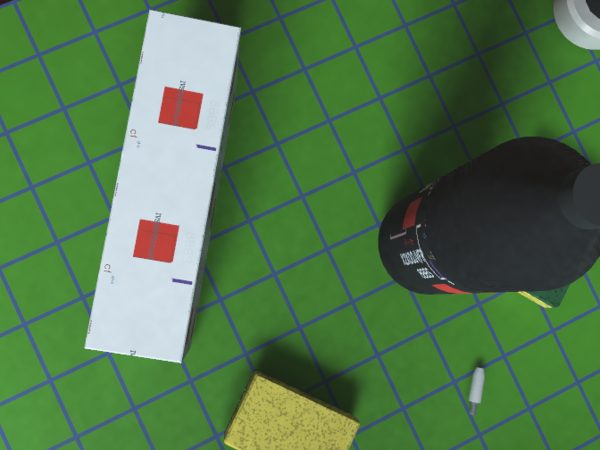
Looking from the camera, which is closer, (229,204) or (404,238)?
(404,238)

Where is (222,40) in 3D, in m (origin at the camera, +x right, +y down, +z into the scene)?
(-0.050, -0.118, 0.508)

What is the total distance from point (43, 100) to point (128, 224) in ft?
0.71

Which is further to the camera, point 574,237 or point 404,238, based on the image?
point 404,238

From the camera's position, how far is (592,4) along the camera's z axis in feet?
2.18

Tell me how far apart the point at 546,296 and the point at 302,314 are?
204mm

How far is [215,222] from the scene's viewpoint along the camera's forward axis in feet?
2.15

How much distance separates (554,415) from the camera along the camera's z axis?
0.67 m

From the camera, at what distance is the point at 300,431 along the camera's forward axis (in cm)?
61.2

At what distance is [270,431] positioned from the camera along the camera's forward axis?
610 millimetres

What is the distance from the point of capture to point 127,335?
48.5 cm

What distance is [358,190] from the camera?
0.67m

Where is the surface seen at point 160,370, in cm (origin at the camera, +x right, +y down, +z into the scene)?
(-11.3, 11.7, 63.9)

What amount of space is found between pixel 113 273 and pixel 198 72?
13.7 cm

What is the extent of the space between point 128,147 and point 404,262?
0.735 feet

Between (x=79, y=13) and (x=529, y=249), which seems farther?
(x=79, y=13)

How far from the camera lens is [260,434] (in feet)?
2.00
